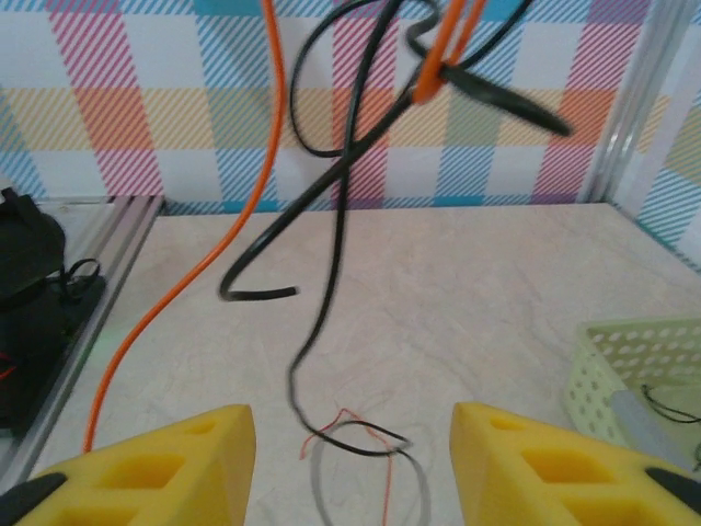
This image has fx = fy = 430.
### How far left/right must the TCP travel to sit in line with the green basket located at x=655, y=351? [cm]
I'd say 25.8 cm right.

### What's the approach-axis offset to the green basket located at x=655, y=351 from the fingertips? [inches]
Estimated 8.8 in.

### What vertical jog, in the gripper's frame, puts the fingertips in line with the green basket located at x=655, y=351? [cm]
The gripper should go 15.1 cm down.

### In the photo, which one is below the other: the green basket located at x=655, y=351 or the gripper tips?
The gripper tips appear below the green basket located at x=655, y=351 in the photo.

